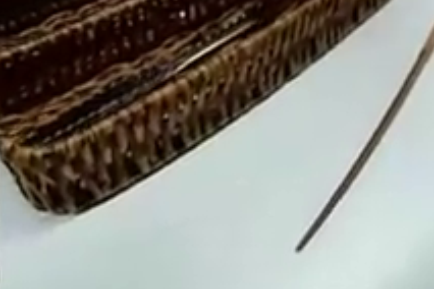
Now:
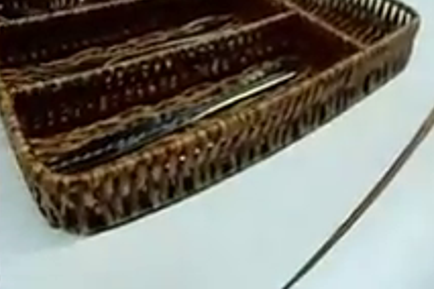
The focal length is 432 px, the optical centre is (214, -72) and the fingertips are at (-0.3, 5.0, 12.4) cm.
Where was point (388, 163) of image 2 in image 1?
[391, 92]
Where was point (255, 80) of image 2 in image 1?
[237, 22]
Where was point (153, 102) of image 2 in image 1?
[131, 59]
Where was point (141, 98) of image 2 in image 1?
[117, 57]
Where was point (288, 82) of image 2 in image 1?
[271, 19]
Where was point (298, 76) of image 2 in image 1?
[282, 12]
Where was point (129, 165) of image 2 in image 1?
[106, 127]
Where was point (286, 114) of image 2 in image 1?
[273, 54]
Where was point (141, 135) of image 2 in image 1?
[123, 96]
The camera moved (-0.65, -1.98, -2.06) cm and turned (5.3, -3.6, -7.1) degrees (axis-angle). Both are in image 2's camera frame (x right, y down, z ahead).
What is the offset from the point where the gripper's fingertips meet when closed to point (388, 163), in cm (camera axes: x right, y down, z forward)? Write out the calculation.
In image 1: (391, 92)
Lens distortion: too large to triangulate
Depth ≈ 25.3 cm
Right of the camera ≈ 12.2 cm
Down from the camera ≈ 16.5 cm
Offset = (right, down, depth) - fingertips = (12.2, 16.5, 25.3) - (-0.3, 5.0, 12.4) = (12.5, 11.5, 12.9) cm
Would closing now pinch that exact spot? no
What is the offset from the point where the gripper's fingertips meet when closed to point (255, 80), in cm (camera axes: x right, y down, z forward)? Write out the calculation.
In image 1: (237, 22)
Lens distortion: too large to triangulate
Depth ≈ 33.5 cm
Right of the camera ≈ 3.3 cm
Down from the camera ≈ 12.4 cm
Offset = (right, down, depth) - fingertips = (3.3, 12.4, 33.5) - (-0.3, 5.0, 12.4) = (3.6, 7.4, 21.1) cm
Would closing now pinch that exact spot? no
